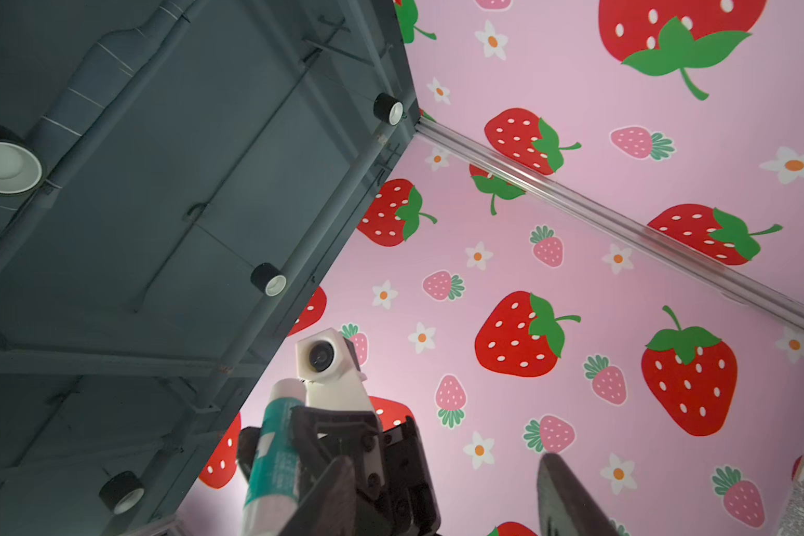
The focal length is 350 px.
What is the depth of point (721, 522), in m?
0.616
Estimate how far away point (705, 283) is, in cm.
71.6
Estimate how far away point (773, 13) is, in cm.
34.2
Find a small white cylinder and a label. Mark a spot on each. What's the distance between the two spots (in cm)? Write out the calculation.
Small white cylinder: at (271, 499), depth: about 12.9 cm
Label: at (275, 464), depth: about 13.9 cm
Offset across the image: about 0.8 cm
Depth offset = 13.9 - 12.9 = 1.0 cm
Straight-line distance = sqrt(offset across the image^2 + depth offset^2) = sqrt(0.8^2 + 1.0^2) = 1.3 cm
